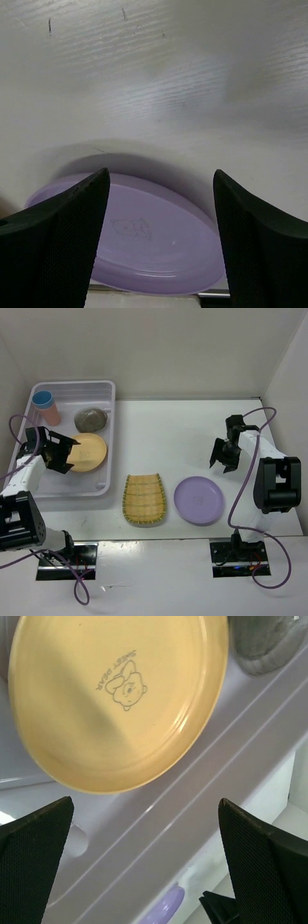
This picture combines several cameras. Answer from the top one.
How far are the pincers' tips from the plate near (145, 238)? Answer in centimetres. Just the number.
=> 16.1
